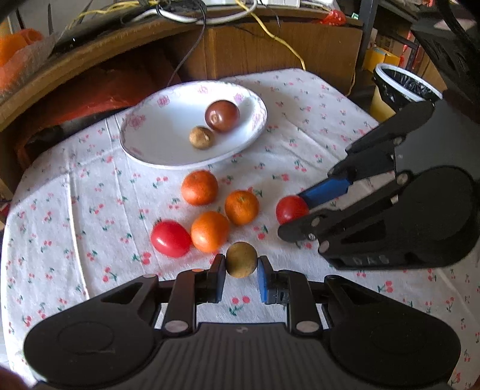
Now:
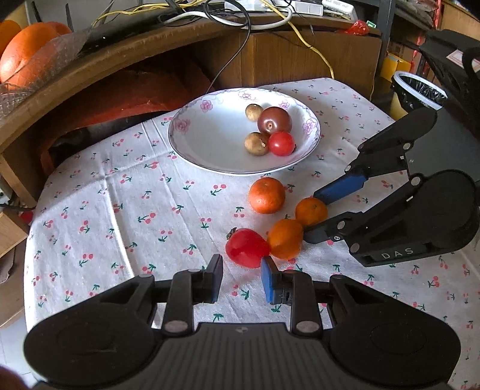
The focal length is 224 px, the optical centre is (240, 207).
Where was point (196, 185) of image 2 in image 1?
[141, 178]
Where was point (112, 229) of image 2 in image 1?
[68, 219]
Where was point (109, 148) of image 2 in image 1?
[76, 143]
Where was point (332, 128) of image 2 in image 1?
[289, 119]
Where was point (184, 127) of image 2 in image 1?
[138, 122]
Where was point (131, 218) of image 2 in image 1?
[83, 209]
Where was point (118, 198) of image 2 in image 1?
[76, 190]
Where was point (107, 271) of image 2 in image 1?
[60, 256]
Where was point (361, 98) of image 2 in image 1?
[330, 88]
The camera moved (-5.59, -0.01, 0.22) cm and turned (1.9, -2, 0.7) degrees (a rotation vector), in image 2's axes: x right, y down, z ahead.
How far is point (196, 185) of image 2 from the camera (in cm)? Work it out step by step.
In image 1: (141, 178)
Lens distortion: too large to triangulate
Estimated depth ≈ 23.4 cm
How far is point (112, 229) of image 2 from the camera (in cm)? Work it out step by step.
In image 1: (68, 219)
Lens distortion: too large to triangulate
Estimated depth ≈ 19.9 cm
